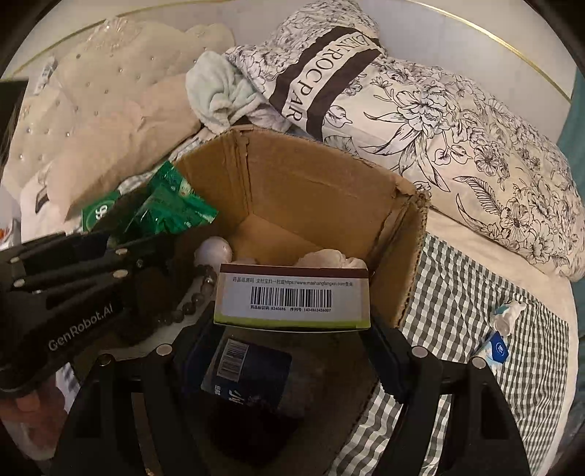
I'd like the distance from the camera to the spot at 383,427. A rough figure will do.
17 cm
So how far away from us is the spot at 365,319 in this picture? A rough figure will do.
9 cm
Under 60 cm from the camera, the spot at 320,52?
yes
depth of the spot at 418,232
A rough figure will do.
15 cm
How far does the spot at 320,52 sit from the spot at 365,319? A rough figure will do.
47 cm
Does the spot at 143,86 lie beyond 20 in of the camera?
yes
